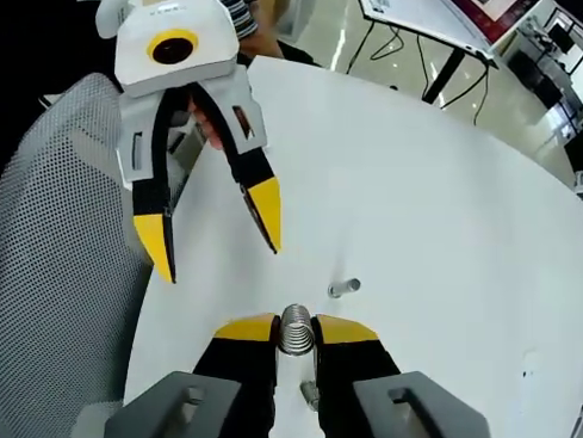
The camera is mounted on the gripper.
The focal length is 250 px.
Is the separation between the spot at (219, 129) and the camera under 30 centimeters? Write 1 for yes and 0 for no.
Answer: 1
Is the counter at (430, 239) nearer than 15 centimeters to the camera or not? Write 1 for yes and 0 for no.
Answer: 0
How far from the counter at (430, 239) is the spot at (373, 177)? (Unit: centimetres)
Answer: 11.8
